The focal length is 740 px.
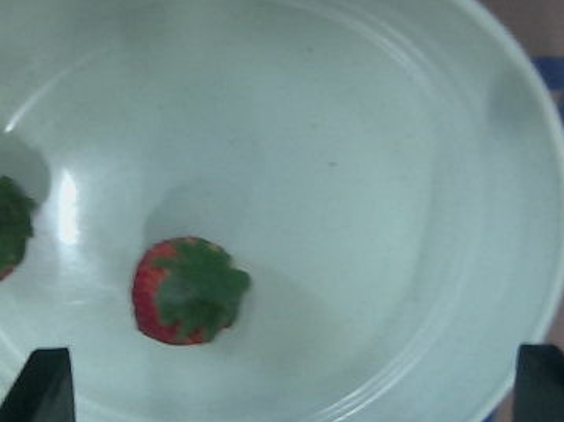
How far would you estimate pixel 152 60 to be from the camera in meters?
0.18

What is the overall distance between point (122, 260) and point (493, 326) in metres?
0.11

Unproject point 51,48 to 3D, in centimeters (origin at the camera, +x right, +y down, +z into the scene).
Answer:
(-5.4, -3.8, 16.8)

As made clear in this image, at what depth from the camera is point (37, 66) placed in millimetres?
171

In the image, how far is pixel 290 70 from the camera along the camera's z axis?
0.19m

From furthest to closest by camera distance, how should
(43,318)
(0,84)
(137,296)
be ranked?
1. (43,318)
2. (137,296)
3. (0,84)

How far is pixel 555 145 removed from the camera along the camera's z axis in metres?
0.19

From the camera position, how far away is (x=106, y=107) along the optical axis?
0.18 meters

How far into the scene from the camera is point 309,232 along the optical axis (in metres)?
0.21

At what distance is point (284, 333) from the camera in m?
0.23

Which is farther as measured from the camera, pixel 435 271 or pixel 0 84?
pixel 435 271

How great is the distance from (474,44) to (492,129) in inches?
1.07

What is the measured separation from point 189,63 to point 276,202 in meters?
0.05

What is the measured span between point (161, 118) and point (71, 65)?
0.03m

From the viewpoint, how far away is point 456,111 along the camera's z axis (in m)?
0.19

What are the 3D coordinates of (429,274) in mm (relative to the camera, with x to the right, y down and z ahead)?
(44, 19, 223)

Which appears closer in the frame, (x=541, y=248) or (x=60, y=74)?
(x=60, y=74)

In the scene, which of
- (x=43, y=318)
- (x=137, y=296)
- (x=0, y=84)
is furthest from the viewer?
(x=43, y=318)

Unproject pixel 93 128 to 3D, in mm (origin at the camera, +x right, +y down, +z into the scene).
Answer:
(-48, -21, 185)

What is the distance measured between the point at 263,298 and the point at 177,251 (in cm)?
3.7

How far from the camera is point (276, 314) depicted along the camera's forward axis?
0.739ft

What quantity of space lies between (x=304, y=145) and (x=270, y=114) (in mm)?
14

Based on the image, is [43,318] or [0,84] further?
[43,318]
